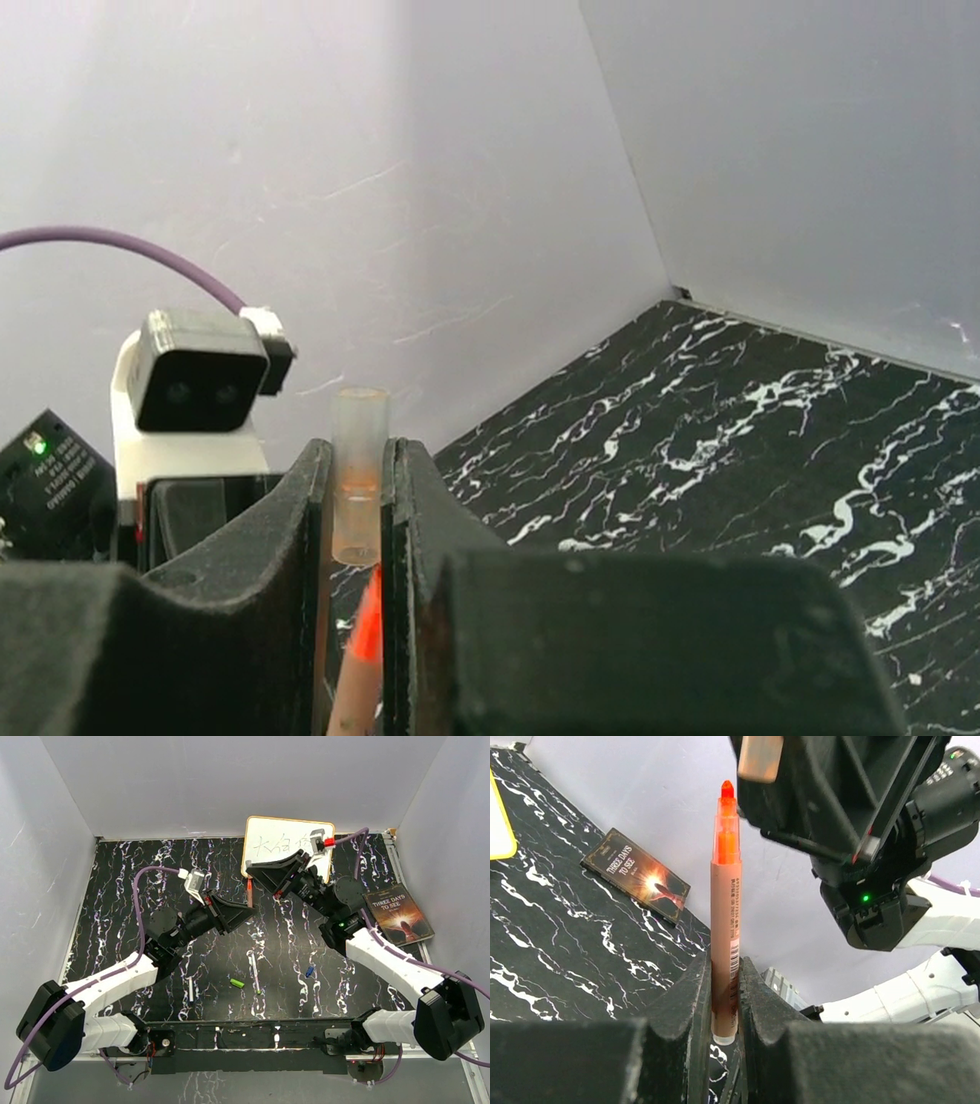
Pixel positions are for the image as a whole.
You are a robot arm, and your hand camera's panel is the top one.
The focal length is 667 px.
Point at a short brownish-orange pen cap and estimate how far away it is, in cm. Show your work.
Location: (358, 474)
Opposite edges: (359, 566), (362, 388)
Size in the image = sqrt((362 - 359)^2 + (566 - 388)^2) = 178 px
Physical size ≈ 3.9 cm
Depth = focal length * physical size / size in the image = 667 * 3.9 / 178 = 14.6 cm
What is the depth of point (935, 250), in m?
0.551
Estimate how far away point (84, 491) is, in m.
0.275
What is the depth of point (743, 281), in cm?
77.0
